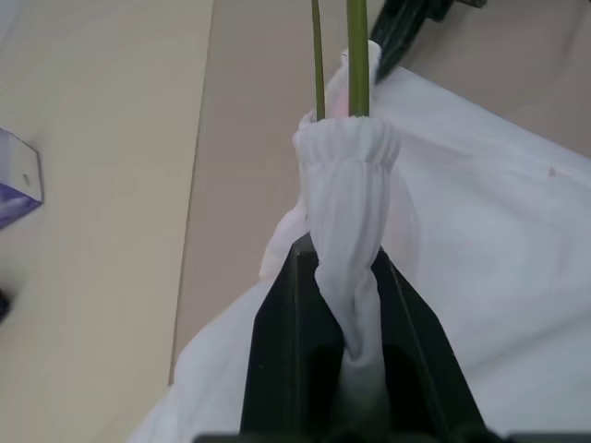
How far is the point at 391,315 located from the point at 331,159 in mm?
29

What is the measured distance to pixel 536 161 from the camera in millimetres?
243

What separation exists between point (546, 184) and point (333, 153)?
0.233 meters

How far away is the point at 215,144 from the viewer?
34.8cm

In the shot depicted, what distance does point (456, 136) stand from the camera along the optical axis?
0.266 m

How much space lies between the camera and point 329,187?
2.56 inches

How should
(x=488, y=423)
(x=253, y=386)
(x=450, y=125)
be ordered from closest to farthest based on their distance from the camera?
(x=253, y=386) < (x=488, y=423) < (x=450, y=125)

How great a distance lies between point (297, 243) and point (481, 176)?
223mm

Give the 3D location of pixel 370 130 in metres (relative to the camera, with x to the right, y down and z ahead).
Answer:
(0.013, -0.016, 0.064)

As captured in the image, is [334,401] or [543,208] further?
[543,208]

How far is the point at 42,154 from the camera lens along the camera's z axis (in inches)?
17.50

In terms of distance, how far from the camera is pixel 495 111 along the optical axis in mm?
273

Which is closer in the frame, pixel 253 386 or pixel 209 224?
pixel 253 386

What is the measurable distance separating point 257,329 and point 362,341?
0.058ft

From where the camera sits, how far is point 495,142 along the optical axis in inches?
10.10

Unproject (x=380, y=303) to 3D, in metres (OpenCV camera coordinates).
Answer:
(0.015, 0.014, 0.063)

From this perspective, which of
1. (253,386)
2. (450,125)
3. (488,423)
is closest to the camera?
(253,386)

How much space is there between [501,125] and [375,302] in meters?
0.255

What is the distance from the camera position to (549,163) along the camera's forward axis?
0.789 feet

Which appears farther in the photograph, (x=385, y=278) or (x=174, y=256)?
(x=174, y=256)

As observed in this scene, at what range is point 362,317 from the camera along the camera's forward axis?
0.061 meters

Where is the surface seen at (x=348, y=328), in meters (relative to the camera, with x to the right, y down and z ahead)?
(0.009, 0.018, 0.061)

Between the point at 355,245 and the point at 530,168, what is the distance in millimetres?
237
